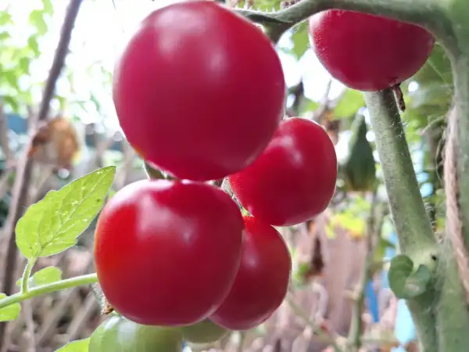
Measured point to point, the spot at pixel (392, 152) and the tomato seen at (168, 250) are 64 millimetres apart.
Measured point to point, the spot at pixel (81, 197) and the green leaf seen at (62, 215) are 7 millimetres apart.
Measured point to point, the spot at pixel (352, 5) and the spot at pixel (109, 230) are 65 millimetres apart.
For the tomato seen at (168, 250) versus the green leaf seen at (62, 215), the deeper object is the green leaf.
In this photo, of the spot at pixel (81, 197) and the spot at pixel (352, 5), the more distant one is the spot at pixel (81, 197).
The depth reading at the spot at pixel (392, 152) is 187 millimetres.
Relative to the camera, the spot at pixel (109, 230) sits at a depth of 157 millimetres.
